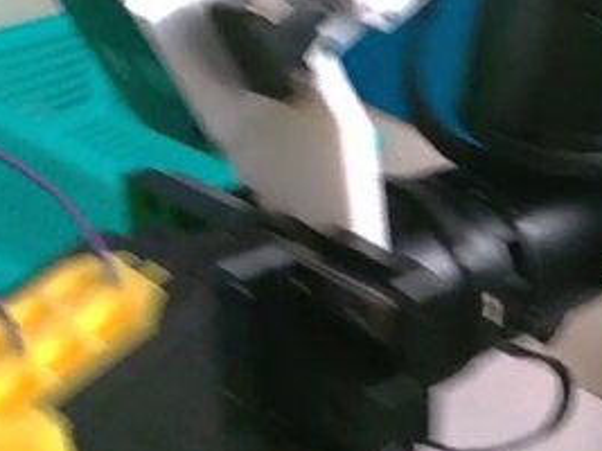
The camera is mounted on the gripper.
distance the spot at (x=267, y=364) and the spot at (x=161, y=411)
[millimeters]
30 mm

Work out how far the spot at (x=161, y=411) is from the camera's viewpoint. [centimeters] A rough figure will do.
18 cm

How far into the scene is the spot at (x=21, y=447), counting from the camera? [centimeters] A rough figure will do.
16 cm

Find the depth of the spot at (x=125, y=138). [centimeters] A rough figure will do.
94 cm

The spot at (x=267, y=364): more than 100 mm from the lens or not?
yep

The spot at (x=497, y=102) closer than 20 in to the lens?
yep

